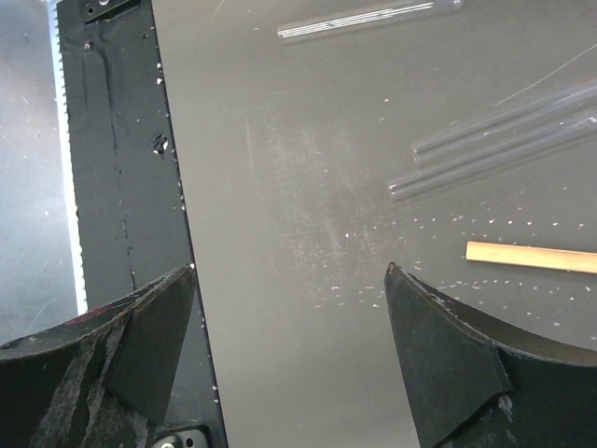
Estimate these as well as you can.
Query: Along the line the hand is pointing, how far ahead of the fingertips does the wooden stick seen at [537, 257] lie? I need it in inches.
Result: I'd say 2.1 in.
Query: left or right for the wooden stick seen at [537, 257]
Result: The answer is right.
